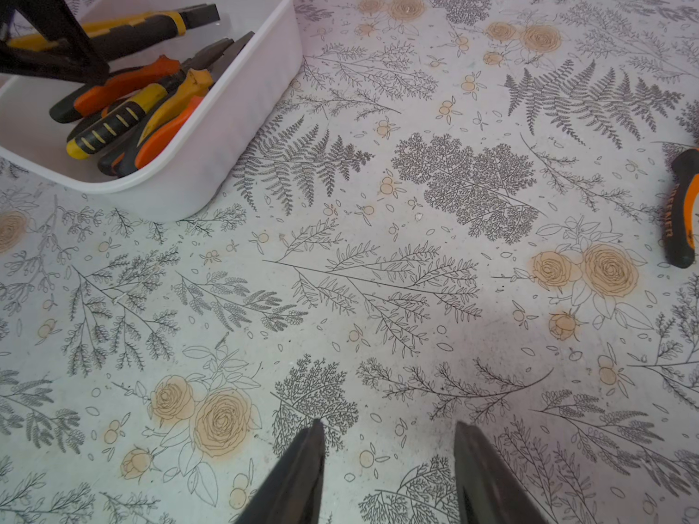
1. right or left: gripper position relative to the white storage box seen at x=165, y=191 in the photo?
Right
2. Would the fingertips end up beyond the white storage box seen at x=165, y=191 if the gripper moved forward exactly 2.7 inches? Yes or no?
No
